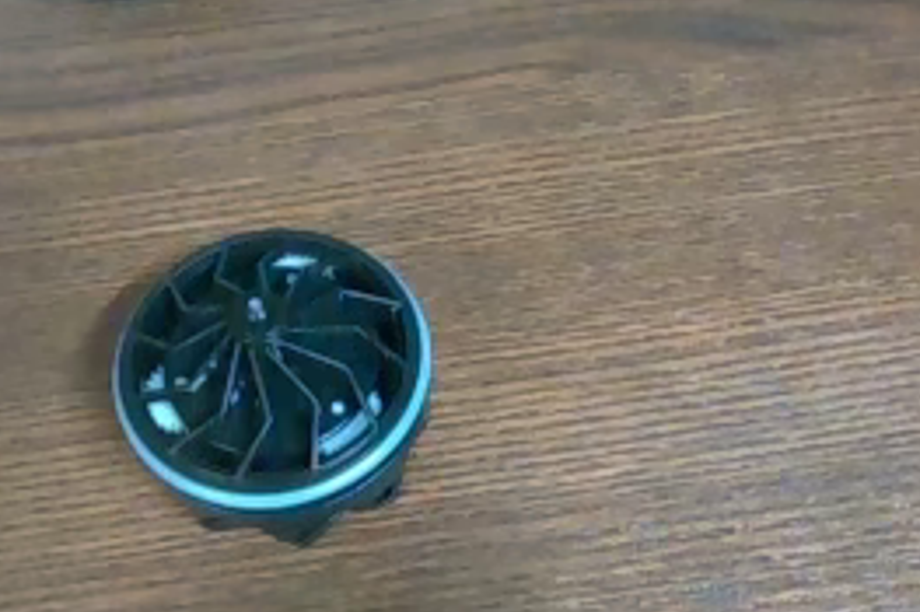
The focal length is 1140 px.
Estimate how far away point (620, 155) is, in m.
0.24
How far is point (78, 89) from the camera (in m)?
0.25
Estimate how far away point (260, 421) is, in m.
0.18
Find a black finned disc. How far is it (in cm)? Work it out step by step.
Position in the image: (271, 386)
Opposite edges: (118, 365), (429, 384)
Apparent span = sqrt((429 - 118)^2 + (384 - 365)^2) = 312 px
Physical span ≈ 5.2 cm
Distance from the camera = focal length * physical span / apparent span = 1140 * 5.2 / 312 = 19.0 cm
